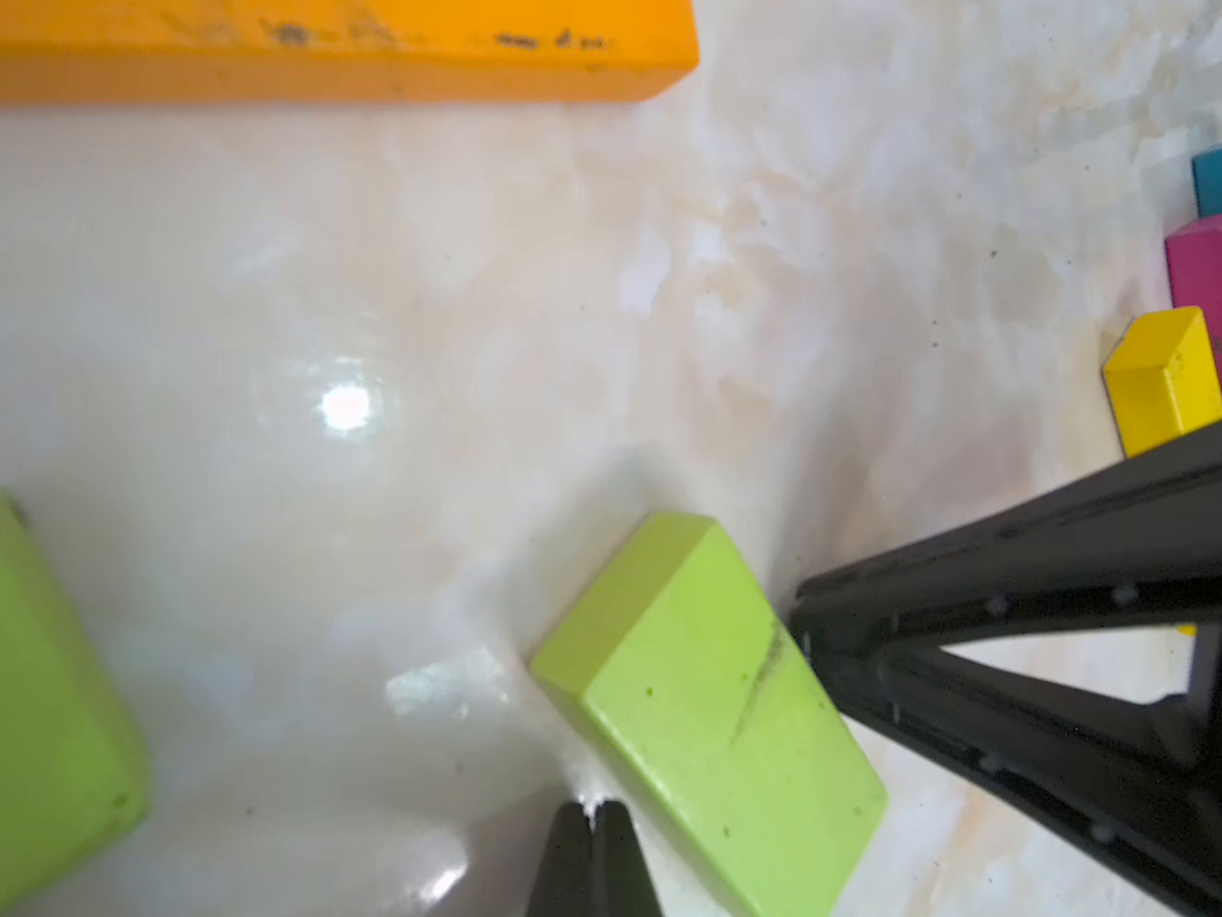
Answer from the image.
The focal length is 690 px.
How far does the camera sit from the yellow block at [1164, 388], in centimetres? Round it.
18cm
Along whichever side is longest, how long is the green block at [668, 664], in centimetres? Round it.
6cm
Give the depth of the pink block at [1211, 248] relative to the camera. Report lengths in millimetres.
202mm
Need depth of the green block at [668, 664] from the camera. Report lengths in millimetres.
86mm
